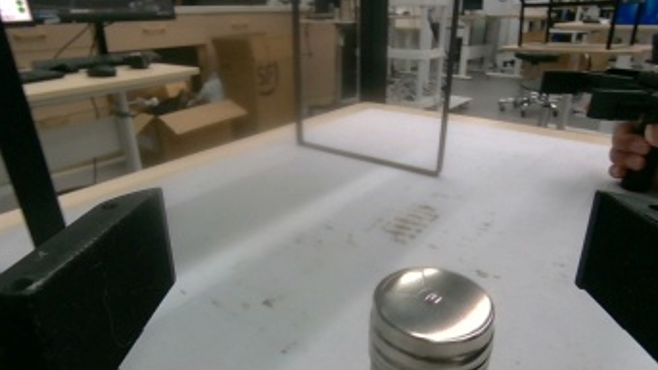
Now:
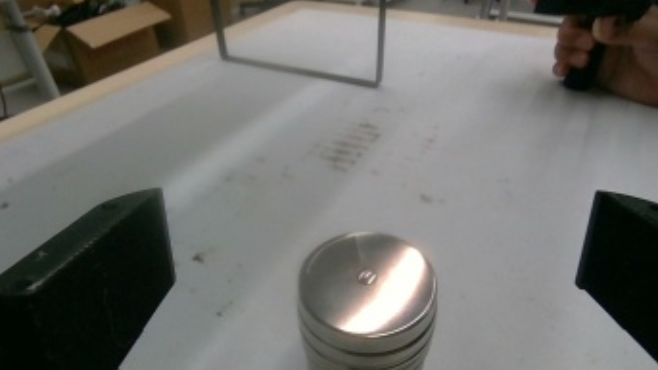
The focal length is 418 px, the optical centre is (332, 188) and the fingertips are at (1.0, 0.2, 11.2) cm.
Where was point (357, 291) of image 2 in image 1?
[424, 307]
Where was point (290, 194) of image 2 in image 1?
[354, 258]
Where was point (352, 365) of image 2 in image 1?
out of view
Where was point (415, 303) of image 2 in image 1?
[474, 321]
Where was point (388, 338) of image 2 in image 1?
[450, 345]
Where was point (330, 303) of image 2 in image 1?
[401, 313]
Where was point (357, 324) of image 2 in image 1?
[423, 330]
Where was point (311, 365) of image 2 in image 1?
out of view
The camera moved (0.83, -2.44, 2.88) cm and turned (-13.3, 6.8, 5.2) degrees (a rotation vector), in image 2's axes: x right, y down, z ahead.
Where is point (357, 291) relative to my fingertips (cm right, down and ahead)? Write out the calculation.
Match in image 1: (424, 307)
Lens distortion: small
Corrected for the turn = (424, 307) rotated by (13.3, -6.8, -5.2) degrees = (376, 200)
Parallax in y = 200 - 291 = -91 px
Pixels from centre = 200 - 188 = 12 px
Depth = (focal length * move down - pixels from centre * move ahead) / parallax = (418 * (-2.44) - 12 * 2.88) / (-91) = (-1019.92 - 34.56) / (-91) = -1054.48 / (-91) = 11.6 cm
Right of the camera = (x - centre x) * depth / focal length = (357 - 332) * 11.6 / 418 = 0.7 cm
Down from the camera = (y - centre y) * depth / focal length = (291 - 188) * 11.6 / 418 = 2.9 cm
From the fingertips = (right, down, depth) - fingertips = (0.7, 2.9, 11.6) - (1.0, 0.2, 11.2) = (-0.3, 2.7, 0.4) cm
Would the fingertips close on that exact spot? no
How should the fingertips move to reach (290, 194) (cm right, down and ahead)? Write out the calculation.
Match in image 1: (354, 258)
Lens distortion: small
Corrected for the turn = (354, 258) rotated by (13.3, -6.8, -5.2) degrees = (306, 160)
Parallax in y = 160 - 194 = -34 px
Pixels from centre = 160 - 188 = -28 px
Depth = (focal length * move down - pixels from centre * move ahead) / parallax = (418 * (-2.44) - (-28) * 2.88) / (-34) = (-1019.92 - (-80.64)) / (-34) = -939.28 / (-34) = 27.6 cm
Right of the camera = (x - centre x) * depth / focal length = (290 - 332) * 27.6 / 418 = -2.8 cm
Down from the camera = (y - centre y) * depth / focal length = (194 - 188) * 27.6 / 418 = 0.4 cm
From the fingertips = (right, down, depth) - fingertips = (-2.8, 0.4, 27.6) - (1.0, 0.2, 11.2) = (-3.8, 0.2, 16.4) cm
Would the fingertips close on that exact spot? no
